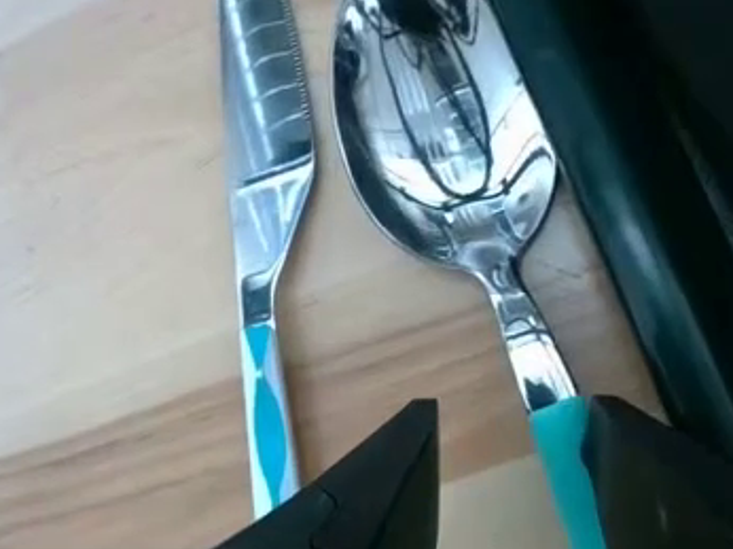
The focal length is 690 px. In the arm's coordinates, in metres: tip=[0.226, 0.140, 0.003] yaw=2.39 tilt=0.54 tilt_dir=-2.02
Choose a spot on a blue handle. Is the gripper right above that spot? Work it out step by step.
Blue handle: pixel (560, 420)
Where the gripper would land: (528, 427)
Error right in the image: about 0.006 m
Error up in the image: about 0.001 m
Image right, in the arm's axes = (cos(yaw), sin(yaw)) = (cos(2.39), sin(2.39)) = (-0.731, 0.683)
Image up, in the arm's axes = (-sin(yaw), cos(yaw)) = (-0.683, -0.731)
Move = error right * image right + error up * image up = 0.006 * (-0.731, 0.683) + 0.001 * (-0.683, -0.731) = (-0.005, 0.003) m
Target = tip + move = (0.226, 0.140) + (-0.005, 0.003) = (0.221, 0.143) m
Length of the move = sqrt((-0.005)^2 + 0.003^2) = 0.006 m
Lined up (within 0.02 m)? 0.006 < 0.02, so yes
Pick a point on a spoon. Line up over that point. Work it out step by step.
Spoon: pixel (445, 147)
Where the gripper would land: (528, 427)
Error right in the image: about -0.016 m
Error up in the image: about 0.054 m
Image right, in the arm's axes = (cos(yaw), sin(yaw)) = (cos(2.39), sin(2.39)) = (-0.731, 0.683)
Image up, in the arm's axes = (-sin(yaw), cos(yaw)) = (-0.683, -0.731)
Move = error right * image right + error up * image up = -0.016 * (-0.731, 0.683) + 0.054 * (-0.683, -0.731) = (-0.025, -0.050) m
Target = tip + move = (0.226, 0.140) + (-0.025, -0.050) = (0.201, 0.090) m
Length of the move = sqrt((-0.025)^2 + (-0.050)^2) = 0.056 m
Lined up already (within 0.02 m)? 0.056 >= 0.02, so no
